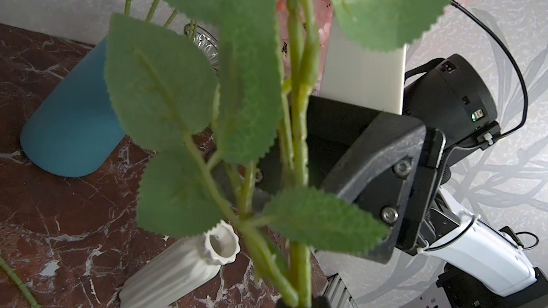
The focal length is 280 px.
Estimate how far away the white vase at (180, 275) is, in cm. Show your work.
Real span ≈ 5.7 cm
Endpoints: (164, 249), (190, 291)
Span in the image = √((190 − 164)² + (291 − 249)²) = 49 px
Distance from the camera = focal length × real span ÷ span in the image = 280 × 5.7 ÷ 49 = 32.6 cm
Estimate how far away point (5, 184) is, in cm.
33.9
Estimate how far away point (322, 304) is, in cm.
8.6
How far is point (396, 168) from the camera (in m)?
0.12
